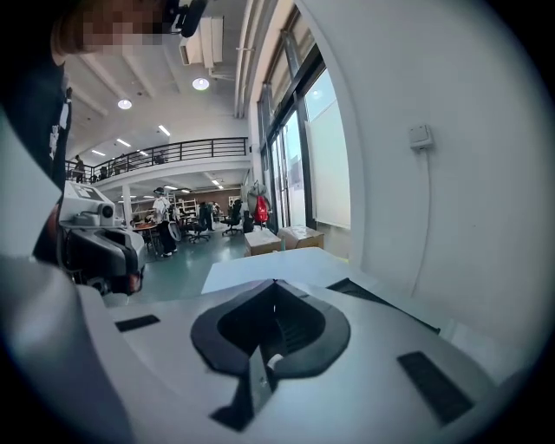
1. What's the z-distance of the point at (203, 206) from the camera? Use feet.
11.3
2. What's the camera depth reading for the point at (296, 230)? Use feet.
4.6
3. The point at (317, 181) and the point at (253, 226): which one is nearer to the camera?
point at (317, 181)
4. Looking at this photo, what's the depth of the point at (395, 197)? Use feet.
1.4
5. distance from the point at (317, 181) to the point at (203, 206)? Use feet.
10.7
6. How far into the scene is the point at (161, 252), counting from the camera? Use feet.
7.7
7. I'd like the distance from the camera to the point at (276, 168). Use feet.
9.0
